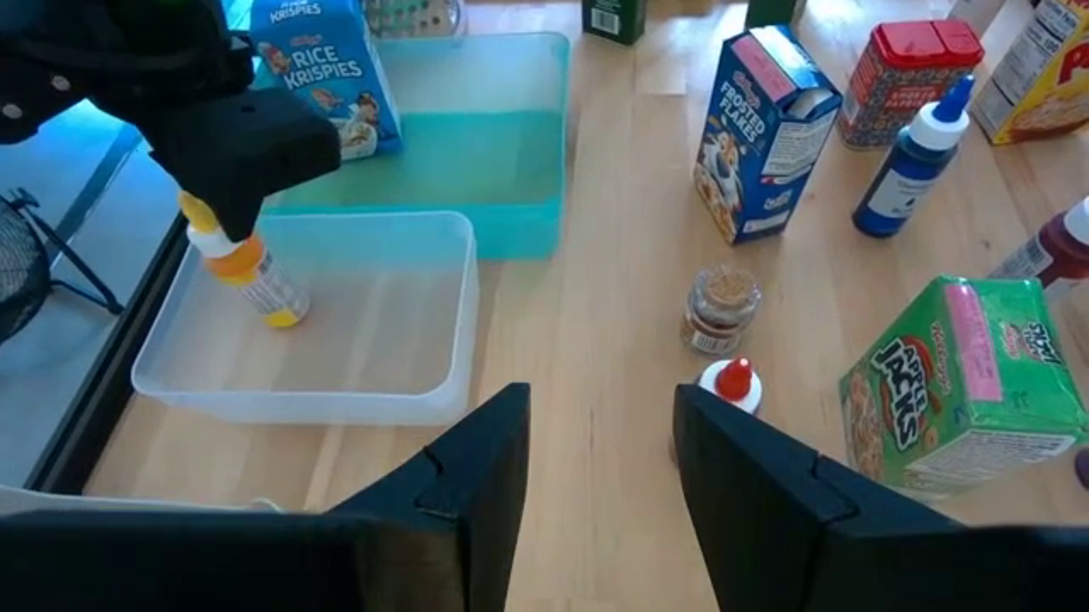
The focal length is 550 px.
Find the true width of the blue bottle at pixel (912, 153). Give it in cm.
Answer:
Approximately 3.4 centimetres.
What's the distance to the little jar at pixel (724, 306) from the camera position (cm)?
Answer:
Looks like 31.7 centimetres.
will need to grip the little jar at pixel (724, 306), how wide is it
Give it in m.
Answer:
0.038 metres, roughly.
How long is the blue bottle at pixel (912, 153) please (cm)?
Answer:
Somewhere around 11.6 centimetres.
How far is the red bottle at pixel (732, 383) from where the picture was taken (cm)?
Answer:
Looks like 24.1 centimetres.
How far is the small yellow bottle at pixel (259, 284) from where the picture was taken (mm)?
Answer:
Depth: 349 millimetres.
